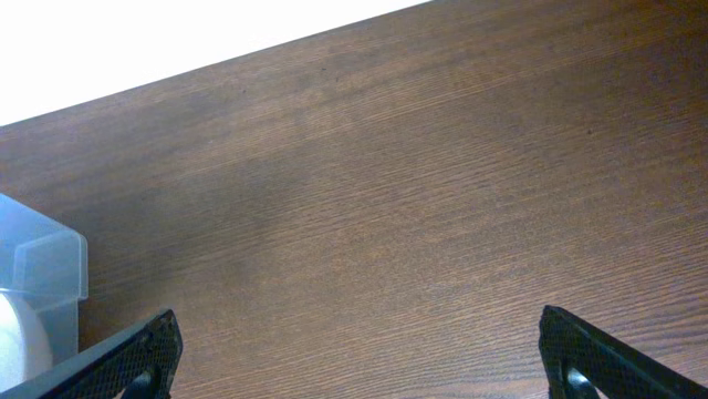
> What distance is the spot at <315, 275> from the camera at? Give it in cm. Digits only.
32.4
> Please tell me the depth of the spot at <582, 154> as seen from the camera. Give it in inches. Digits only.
13.3
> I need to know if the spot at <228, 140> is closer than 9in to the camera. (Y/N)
N
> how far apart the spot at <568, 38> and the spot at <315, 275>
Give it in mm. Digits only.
373
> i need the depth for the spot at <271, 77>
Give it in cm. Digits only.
42.1
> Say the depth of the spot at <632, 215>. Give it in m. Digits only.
0.310
